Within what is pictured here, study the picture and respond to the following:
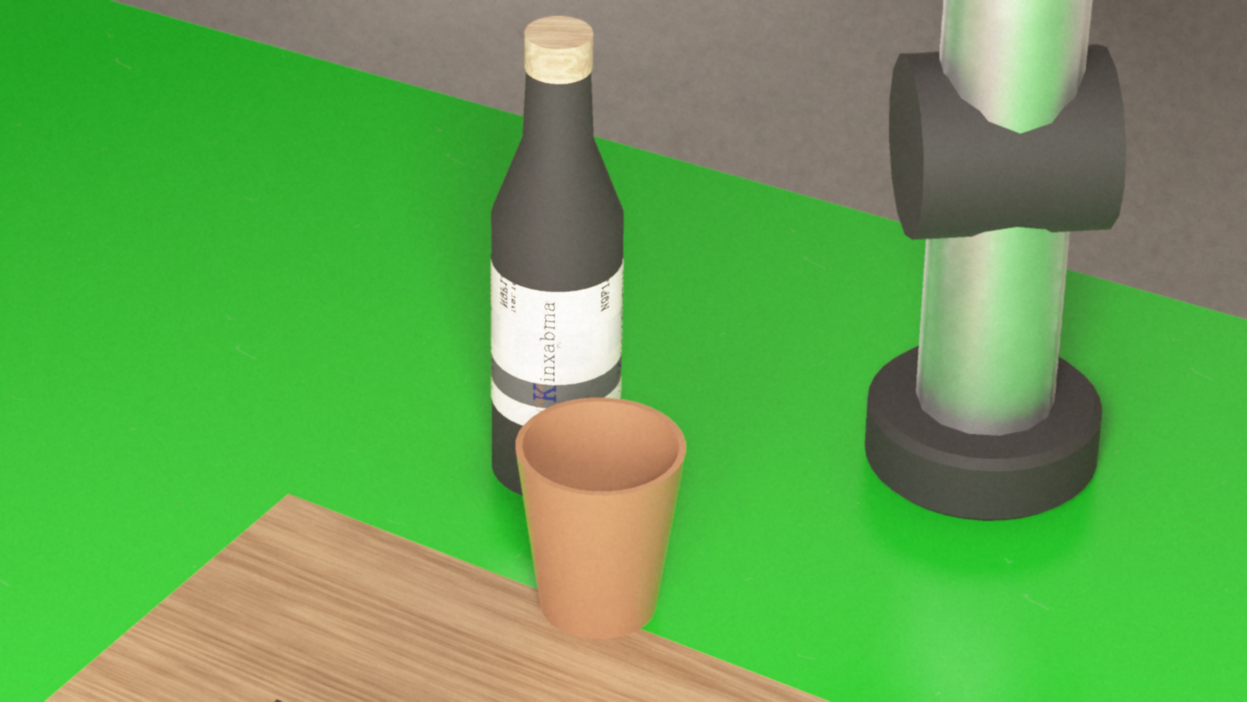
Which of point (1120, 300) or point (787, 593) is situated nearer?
point (787, 593)

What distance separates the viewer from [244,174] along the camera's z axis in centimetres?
212.6

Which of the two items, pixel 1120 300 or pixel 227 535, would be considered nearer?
pixel 227 535

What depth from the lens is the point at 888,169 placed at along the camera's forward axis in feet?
11.708

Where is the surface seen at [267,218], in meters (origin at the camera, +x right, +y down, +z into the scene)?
(-0.182, -0.068, 2.090)

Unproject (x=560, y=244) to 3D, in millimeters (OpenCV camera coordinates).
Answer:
(-28, -47, 1811)

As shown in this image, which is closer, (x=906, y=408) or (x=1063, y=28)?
(x=1063, y=28)

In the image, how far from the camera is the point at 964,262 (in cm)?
183.1

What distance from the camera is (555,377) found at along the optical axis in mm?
1850

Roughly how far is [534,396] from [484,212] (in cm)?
25.9

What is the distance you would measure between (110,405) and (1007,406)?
0.428 metres

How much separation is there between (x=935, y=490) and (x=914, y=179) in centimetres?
15.6

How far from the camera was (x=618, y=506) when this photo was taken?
68.89 inches

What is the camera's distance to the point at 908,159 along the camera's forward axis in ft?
5.958

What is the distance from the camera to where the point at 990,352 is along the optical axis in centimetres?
185.2

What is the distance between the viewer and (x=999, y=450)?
186.7 cm

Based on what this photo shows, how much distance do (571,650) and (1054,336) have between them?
0.269 meters
